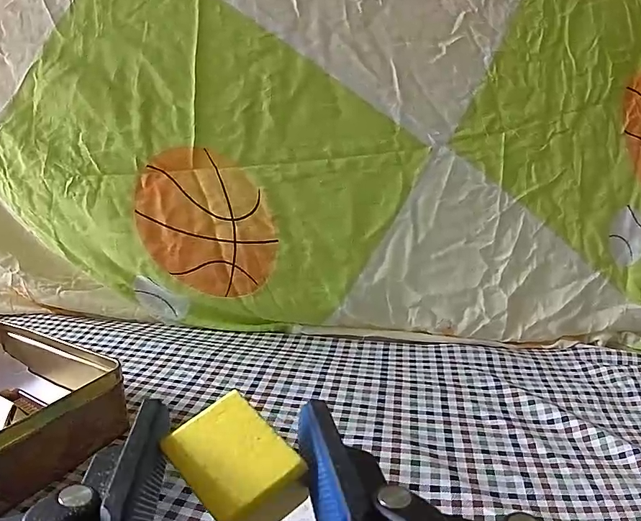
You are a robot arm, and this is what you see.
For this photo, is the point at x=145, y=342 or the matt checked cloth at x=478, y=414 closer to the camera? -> The matt checked cloth at x=478, y=414 is closest.
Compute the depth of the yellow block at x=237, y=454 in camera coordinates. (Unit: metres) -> The camera is 0.093 m from the yellow block at x=237, y=454.
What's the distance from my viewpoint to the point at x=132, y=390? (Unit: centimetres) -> 34.9 cm from the camera.
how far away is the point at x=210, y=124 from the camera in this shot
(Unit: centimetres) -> It's 42.3 cm away.
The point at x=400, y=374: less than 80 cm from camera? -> Yes
